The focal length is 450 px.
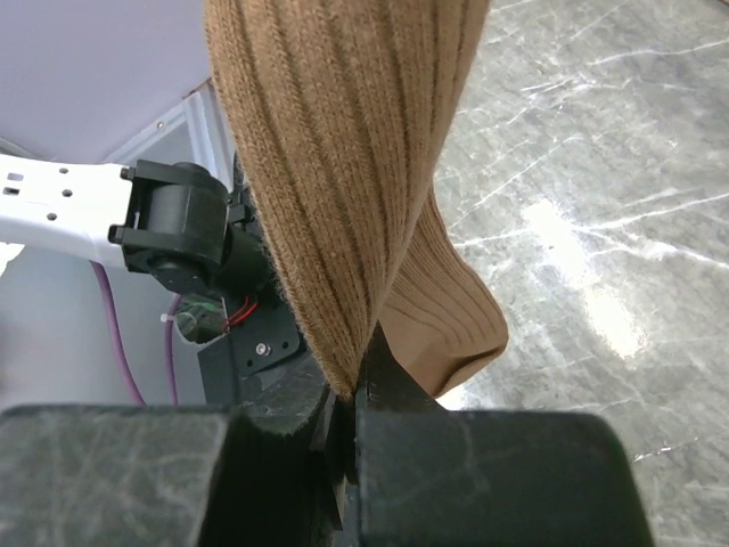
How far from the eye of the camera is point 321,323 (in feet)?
0.266

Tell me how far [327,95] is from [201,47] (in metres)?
0.577

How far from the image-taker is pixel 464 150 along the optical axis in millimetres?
396

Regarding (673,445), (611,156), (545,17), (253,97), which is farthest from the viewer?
(545,17)

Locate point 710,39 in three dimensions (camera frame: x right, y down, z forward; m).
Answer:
(0.256, -0.176, 0.337)

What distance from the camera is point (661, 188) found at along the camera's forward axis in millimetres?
319

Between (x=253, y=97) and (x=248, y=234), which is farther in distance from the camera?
(x=248, y=234)

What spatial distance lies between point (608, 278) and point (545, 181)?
92 millimetres

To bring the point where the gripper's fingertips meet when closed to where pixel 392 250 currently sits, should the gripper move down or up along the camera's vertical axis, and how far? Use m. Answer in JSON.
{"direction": "up", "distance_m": 0.023}

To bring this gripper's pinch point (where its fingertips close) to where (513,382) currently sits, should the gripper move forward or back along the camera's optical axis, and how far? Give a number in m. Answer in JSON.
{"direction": "forward", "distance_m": 0.171}

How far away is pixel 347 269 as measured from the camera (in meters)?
0.079

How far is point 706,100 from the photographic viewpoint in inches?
12.77

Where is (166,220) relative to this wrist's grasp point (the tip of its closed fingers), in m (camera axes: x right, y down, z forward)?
(-0.140, -0.054, 0.165)

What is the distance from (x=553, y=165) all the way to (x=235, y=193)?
31.5cm

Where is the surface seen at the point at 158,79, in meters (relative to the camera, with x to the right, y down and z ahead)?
(-0.269, -0.241, 0.556)

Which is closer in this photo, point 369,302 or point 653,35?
point 369,302

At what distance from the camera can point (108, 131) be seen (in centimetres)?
59.3

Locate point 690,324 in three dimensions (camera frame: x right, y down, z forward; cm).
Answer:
(20.6, 3.4, 28.7)

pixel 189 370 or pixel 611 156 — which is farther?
pixel 189 370

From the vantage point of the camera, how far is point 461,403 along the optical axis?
33.1 cm

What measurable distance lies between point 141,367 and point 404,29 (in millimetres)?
494

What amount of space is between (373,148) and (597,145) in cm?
33.7

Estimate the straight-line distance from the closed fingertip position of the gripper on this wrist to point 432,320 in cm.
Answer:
3.4

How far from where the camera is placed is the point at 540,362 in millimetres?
317

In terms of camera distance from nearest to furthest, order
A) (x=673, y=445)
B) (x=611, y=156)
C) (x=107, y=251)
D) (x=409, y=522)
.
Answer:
1. (x=409, y=522)
2. (x=673, y=445)
3. (x=107, y=251)
4. (x=611, y=156)

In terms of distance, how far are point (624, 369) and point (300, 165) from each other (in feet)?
0.985

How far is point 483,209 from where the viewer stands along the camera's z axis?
371mm
